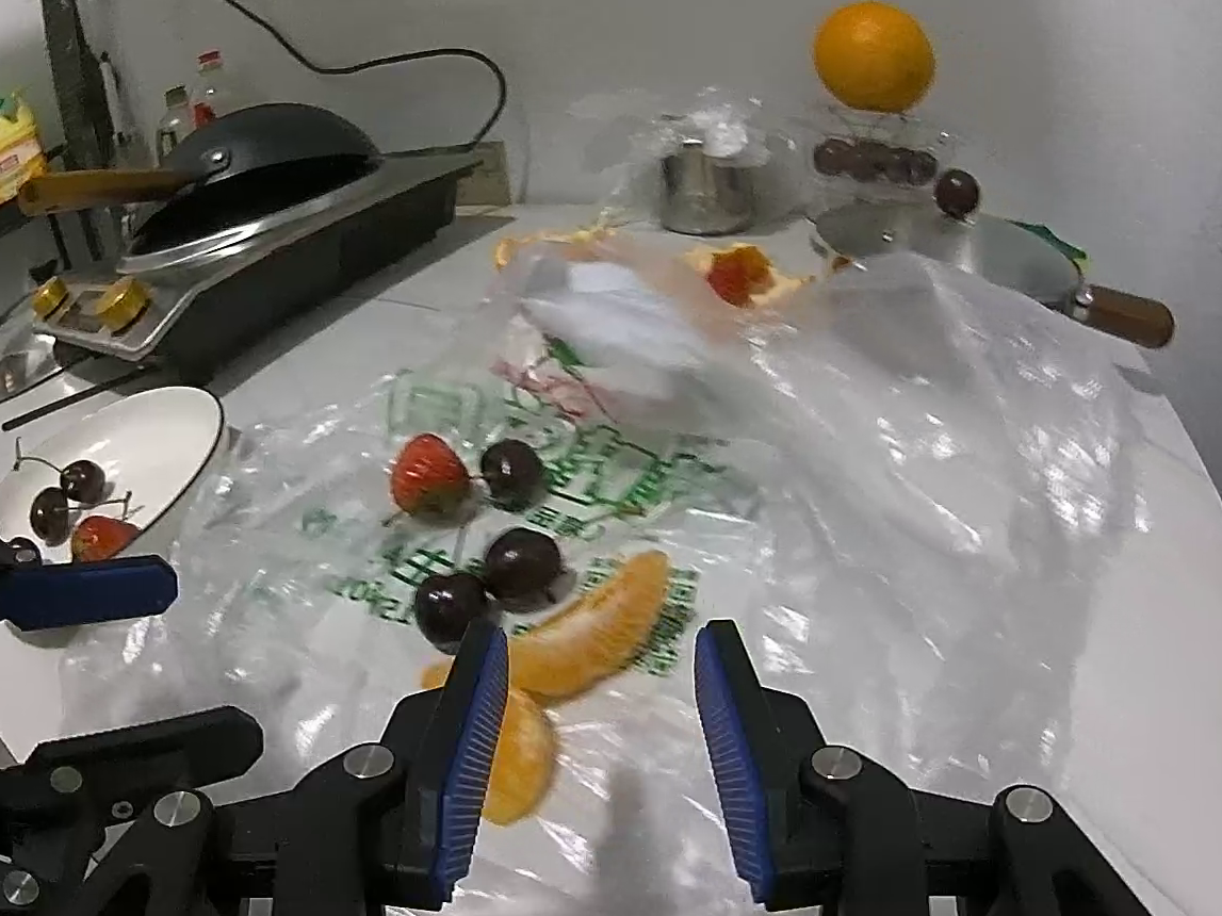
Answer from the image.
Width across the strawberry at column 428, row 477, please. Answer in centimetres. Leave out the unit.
3.2
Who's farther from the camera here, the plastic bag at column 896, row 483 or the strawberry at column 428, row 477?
strawberry
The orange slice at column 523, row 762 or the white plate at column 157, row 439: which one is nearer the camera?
orange slice
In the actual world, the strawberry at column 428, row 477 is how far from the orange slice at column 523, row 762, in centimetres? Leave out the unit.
12.8
